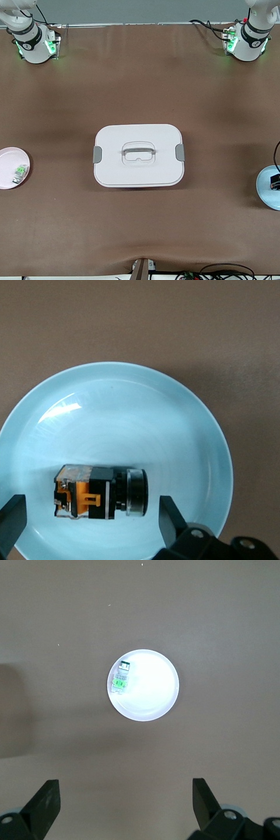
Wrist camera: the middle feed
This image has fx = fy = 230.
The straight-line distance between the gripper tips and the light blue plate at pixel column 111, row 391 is 8.8 centimeters.
